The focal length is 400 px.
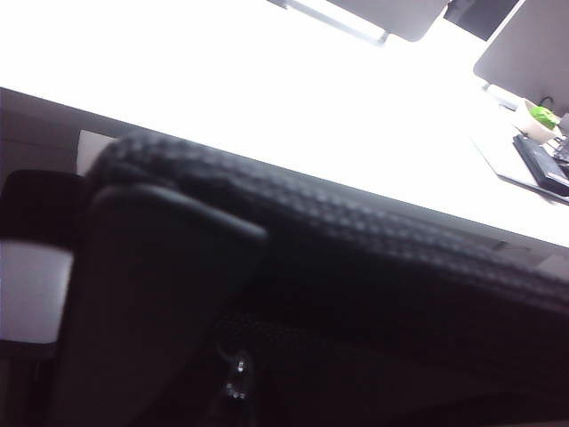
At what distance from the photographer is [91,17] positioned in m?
0.52

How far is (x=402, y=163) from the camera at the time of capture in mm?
645

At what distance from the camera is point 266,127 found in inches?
20.87

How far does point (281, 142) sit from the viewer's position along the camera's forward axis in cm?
52.2

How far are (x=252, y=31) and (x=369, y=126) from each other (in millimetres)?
275

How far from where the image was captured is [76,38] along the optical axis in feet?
1.54

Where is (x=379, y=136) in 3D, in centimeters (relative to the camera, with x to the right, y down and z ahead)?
(14.5, -13.0, 67.3)

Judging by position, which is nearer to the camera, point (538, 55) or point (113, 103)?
point (113, 103)

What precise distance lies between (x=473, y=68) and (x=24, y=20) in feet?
3.86

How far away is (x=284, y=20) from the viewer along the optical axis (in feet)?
2.81

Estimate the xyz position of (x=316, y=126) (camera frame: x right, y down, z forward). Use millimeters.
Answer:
(37, -130, 595)

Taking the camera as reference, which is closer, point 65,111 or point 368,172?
point 65,111

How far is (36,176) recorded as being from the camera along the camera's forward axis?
19.05 inches

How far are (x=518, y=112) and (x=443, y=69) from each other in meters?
0.24

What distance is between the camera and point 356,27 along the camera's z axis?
1.08 metres

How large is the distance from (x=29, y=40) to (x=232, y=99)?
0.23 m

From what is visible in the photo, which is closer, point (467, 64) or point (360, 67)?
point (360, 67)
